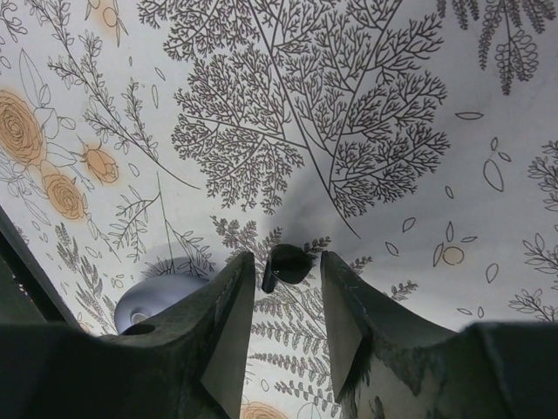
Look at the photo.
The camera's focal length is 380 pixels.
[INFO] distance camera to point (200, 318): 8 centimetres.
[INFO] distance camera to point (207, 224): 17 centimetres.
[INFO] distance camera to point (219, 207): 17 centimetres.
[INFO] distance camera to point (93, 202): 20 centimetres.
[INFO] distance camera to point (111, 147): 18 centimetres.
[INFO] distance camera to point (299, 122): 14 centimetres.
